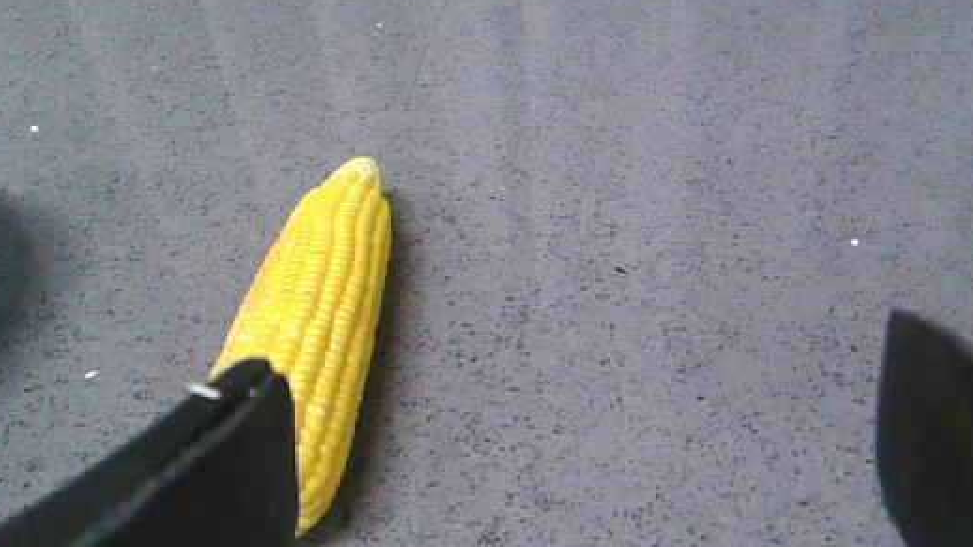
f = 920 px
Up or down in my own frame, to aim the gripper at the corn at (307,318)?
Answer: down
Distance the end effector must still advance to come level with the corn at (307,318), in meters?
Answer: roughly 0.178 m
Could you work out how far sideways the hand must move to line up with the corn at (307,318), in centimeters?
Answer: left by 9.5 cm
